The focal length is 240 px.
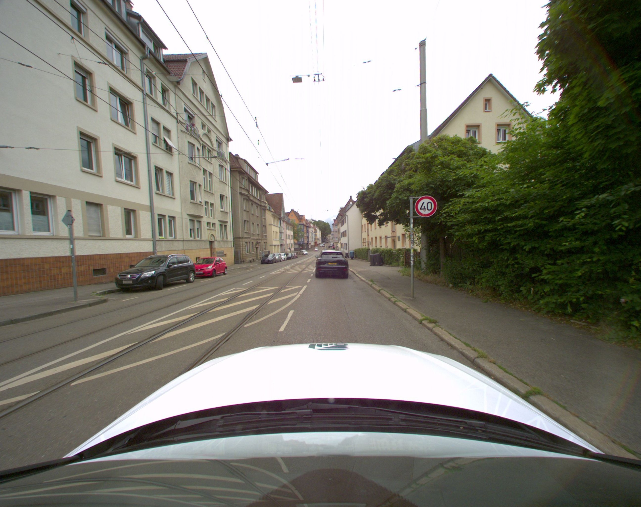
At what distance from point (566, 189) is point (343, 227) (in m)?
54.2

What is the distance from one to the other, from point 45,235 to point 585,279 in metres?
17.4

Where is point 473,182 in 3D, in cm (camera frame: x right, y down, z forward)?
(425, -198, 688)

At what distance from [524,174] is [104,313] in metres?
11.3

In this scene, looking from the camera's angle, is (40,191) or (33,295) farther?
(40,191)

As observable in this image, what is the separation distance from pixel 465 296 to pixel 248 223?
34.8m

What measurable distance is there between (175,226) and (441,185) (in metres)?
19.2

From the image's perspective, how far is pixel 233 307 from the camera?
22.6 ft

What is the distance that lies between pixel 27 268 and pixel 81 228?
2793 mm

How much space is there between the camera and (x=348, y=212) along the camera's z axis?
164 ft

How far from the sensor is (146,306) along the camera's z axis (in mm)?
7538

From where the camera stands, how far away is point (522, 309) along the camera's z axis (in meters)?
5.28

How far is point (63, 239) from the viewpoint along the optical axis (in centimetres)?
1069

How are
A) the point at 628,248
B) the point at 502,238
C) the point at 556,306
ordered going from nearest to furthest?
1. the point at 628,248
2. the point at 556,306
3. the point at 502,238

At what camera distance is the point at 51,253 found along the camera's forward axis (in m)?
10.2

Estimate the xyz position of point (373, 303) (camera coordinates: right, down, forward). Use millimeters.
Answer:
(1451, 1498, 7147)

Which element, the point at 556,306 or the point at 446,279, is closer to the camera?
the point at 556,306

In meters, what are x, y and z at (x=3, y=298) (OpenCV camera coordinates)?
(-11.19, 1.58, 8.35)

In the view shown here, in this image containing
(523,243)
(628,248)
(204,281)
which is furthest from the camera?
(204,281)

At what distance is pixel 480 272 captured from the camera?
6762mm

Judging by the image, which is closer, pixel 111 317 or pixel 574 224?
pixel 574 224

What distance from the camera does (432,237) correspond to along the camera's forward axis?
1086 cm

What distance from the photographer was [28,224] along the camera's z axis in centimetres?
946
